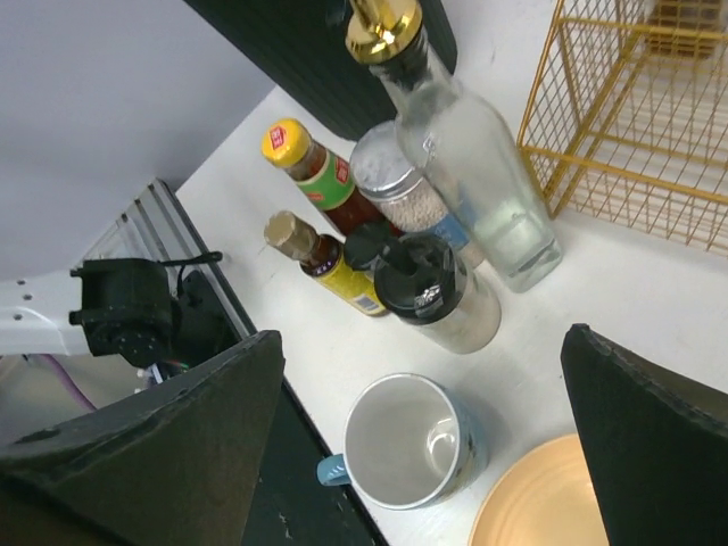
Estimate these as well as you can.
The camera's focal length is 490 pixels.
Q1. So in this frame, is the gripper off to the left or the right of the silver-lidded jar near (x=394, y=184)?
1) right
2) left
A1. 1

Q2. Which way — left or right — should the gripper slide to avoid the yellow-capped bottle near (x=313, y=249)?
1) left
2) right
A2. 2

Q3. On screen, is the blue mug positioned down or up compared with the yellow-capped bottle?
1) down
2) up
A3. 1

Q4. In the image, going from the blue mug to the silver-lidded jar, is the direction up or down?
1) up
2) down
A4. 1

